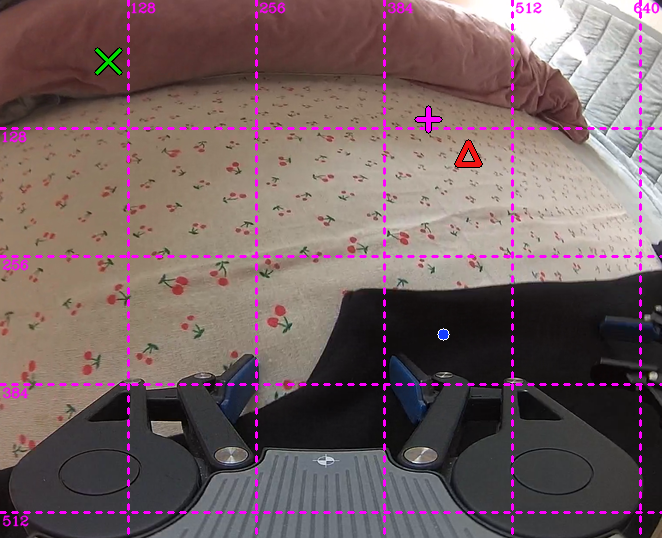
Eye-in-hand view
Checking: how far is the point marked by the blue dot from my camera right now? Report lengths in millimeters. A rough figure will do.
164mm.
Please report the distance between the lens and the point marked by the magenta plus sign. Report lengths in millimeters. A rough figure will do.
409mm.
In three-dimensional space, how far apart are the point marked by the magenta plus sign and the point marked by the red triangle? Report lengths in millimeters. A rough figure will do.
85mm.
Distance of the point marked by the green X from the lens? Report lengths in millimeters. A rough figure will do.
267mm.
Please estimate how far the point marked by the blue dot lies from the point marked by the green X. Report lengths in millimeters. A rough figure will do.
459mm.
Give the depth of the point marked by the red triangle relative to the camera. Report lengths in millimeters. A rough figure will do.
366mm.
